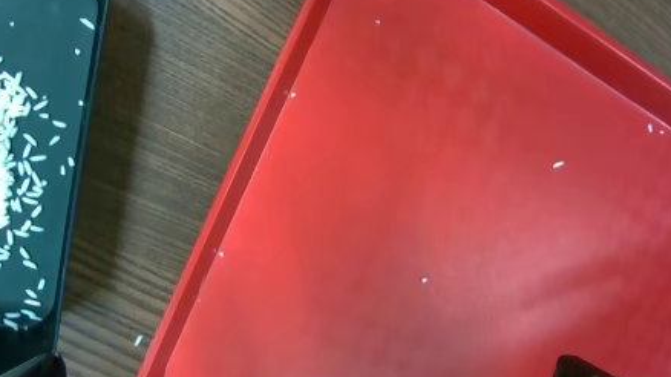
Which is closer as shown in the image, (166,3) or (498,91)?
(166,3)

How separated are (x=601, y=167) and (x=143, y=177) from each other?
0.260 metres

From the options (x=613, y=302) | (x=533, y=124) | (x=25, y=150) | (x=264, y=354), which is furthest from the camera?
(x=613, y=302)

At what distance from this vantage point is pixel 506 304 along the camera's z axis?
0.302 metres

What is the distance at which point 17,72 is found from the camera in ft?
0.679

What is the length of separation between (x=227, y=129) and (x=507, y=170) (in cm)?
15.7

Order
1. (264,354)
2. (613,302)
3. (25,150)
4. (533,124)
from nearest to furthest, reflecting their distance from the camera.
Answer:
(25,150)
(264,354)
(533,124)
(613,302)

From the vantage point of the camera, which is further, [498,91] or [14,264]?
[498,91]

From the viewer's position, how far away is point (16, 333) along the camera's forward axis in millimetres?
222

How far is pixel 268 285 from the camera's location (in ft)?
0.842

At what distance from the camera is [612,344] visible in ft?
1.094

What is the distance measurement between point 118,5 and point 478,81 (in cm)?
18.1

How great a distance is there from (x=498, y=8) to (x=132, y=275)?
0.230 m

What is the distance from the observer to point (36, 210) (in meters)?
0.218

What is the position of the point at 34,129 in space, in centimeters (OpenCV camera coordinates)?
(-13.2, -2.6, 21.2)

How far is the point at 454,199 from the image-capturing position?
0.279 meters

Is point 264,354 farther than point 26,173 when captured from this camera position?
Yes

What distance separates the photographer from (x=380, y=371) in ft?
0.938

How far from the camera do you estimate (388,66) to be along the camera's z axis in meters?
0.254

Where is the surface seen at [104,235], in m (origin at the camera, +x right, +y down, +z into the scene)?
(-0.110, 0.022, 0.231)

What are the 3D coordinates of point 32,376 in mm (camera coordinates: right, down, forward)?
(-52, 32, 81)

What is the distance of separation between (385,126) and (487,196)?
0.075 metres

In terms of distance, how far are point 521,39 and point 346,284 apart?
0.161 meters
